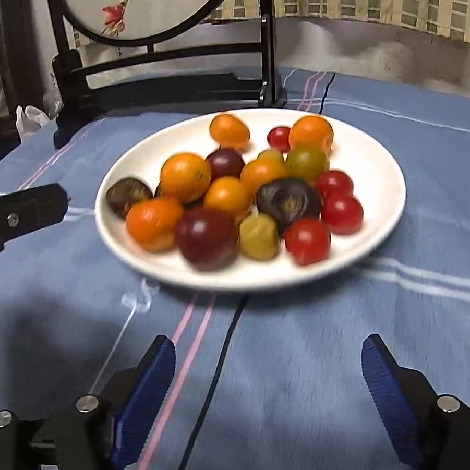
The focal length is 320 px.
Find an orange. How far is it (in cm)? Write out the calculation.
Pixel: (184, 173)
Endpoints: (177, 198), (194, 153)
Apparent span = √((194 − 177)² + (198 − 153)²) = 48 px
Real span ≈ 3.3 cm
Depth = focal length × real span / apparent span = 320 × 3.3 / 48 = 22.0 cm
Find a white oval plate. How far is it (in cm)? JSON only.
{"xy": [373, 168], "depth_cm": 26.8}
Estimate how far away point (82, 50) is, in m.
1.021
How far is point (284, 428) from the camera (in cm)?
14.5
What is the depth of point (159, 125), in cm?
40.5
